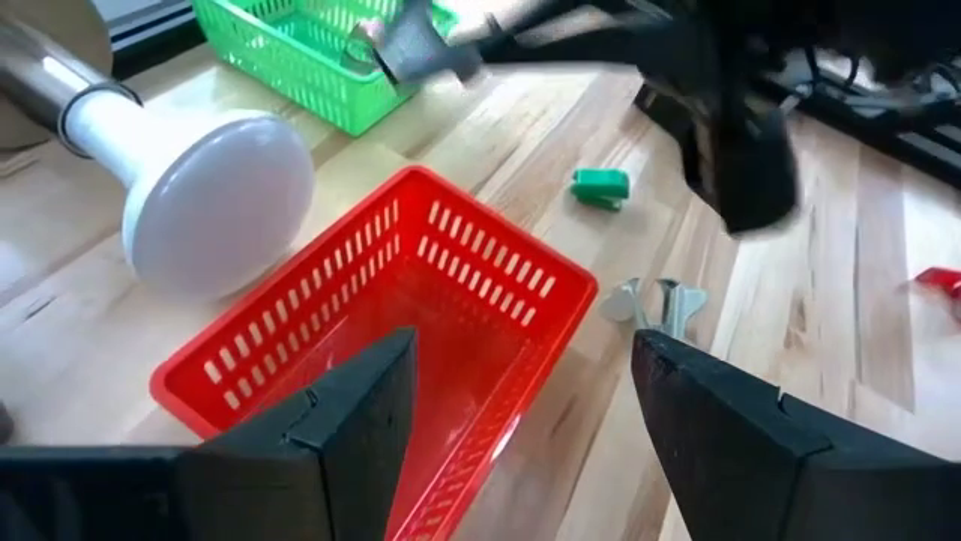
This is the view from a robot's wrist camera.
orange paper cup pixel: not visible
distance from fingertips to the red basket near (x=406, y=301) (inches): 6.6
